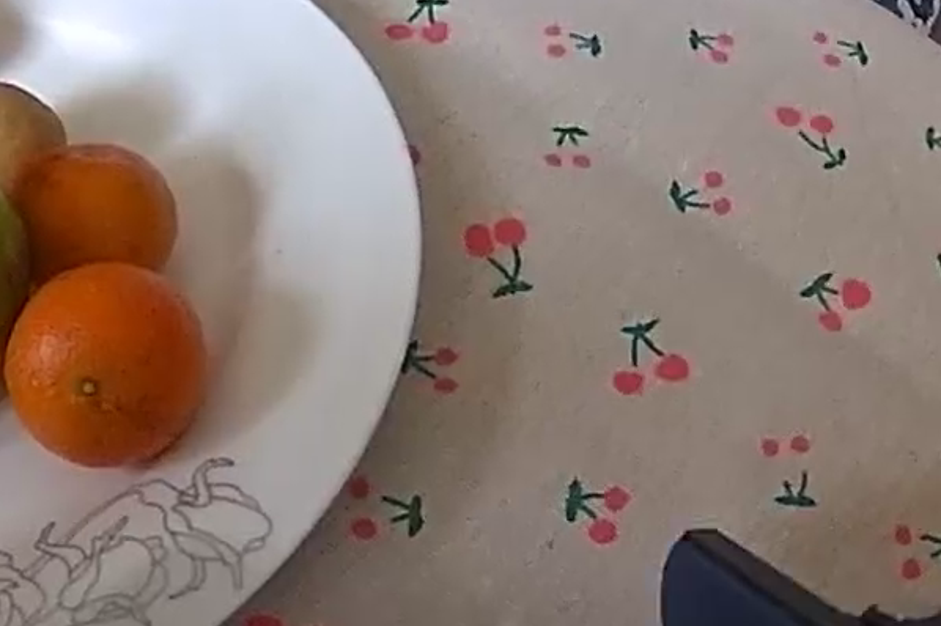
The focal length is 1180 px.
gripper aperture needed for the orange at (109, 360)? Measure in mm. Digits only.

32

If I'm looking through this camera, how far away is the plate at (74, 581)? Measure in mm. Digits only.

176

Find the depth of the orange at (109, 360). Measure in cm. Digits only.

17.8

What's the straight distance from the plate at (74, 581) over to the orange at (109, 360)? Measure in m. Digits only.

0.035

